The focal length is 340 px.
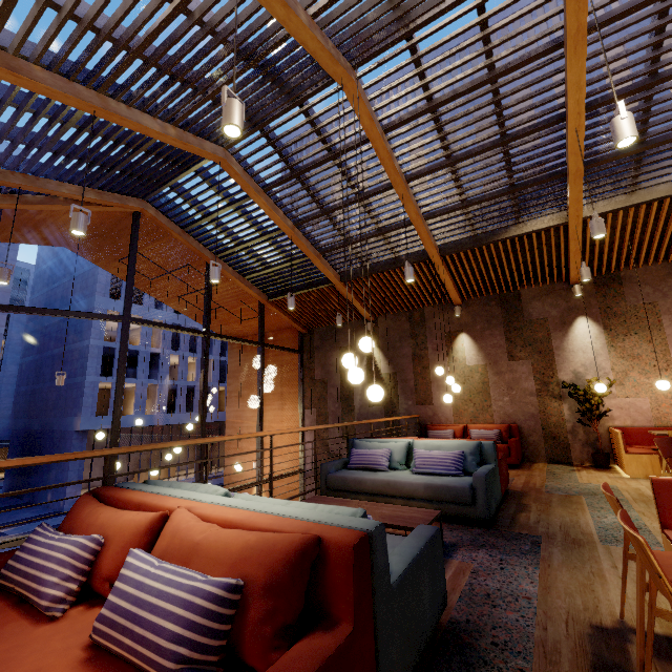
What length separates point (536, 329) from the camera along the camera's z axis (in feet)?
27.2

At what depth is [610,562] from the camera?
296 cm

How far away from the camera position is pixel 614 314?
7.52 metres

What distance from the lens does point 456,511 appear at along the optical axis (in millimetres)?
4000

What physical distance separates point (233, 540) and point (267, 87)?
573cm

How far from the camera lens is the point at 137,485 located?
2637 millimetres

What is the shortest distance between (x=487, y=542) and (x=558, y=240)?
6.51m

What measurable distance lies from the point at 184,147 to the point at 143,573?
607cm

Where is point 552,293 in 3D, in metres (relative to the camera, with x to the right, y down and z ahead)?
(5.31, -1.04, 8.23)

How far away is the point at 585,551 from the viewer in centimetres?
318

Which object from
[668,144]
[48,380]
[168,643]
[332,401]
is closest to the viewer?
[168,643]

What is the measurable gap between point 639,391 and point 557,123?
18.7ft

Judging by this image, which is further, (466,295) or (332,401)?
(332,401)

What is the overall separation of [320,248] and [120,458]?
3795cm

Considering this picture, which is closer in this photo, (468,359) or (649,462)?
(649,462)

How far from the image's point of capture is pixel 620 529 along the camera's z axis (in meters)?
3.68

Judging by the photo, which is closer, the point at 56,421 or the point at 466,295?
the point at 466,295

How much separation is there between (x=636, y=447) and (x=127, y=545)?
336 inches

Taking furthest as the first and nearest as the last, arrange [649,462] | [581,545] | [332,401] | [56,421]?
[56,421], [332,401], [649,462], [581,545]

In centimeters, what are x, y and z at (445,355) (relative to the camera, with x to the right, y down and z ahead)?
(306, 54, 936)

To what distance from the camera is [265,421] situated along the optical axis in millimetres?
12500

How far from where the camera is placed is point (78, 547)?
179 cm

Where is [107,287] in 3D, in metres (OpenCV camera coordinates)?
(-19.90, -4.25, 29.28)
